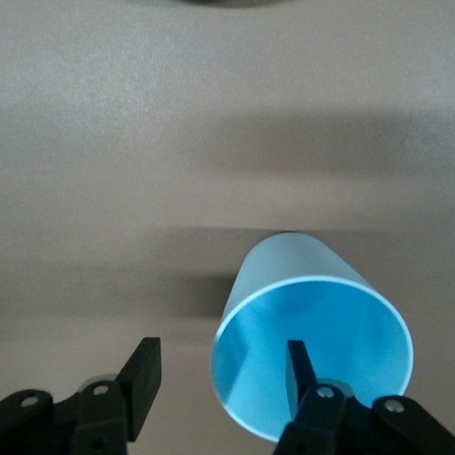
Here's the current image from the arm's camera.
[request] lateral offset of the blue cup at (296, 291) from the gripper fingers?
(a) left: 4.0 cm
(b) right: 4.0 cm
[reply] (b) right: 4.0 cm
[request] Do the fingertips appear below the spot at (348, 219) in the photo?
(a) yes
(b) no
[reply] (a) yes
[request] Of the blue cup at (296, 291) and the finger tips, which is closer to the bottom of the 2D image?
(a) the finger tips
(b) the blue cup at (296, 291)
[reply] (a) the finger tips
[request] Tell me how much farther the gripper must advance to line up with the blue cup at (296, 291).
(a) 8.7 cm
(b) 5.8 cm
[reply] (b) 5.8 cm
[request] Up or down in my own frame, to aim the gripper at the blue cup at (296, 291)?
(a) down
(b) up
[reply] (b) up
